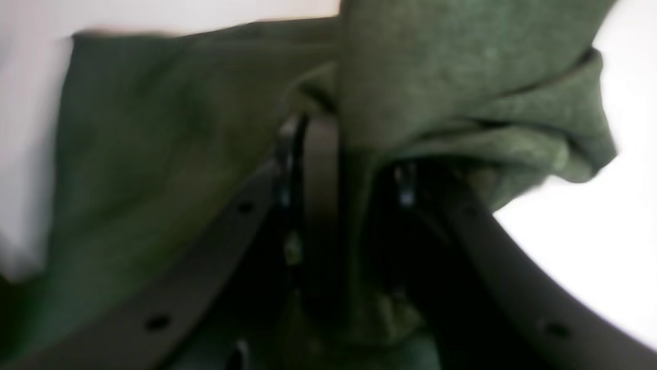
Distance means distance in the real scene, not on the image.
1. Give me the direct distance from pixel [97, 129] to pixel [26, 98].
2.9 inches
2. Find the depth of pixel [313, 201].
3.7 inches
3. What is the depth value of pixel [637, 193]?
6.5 inches
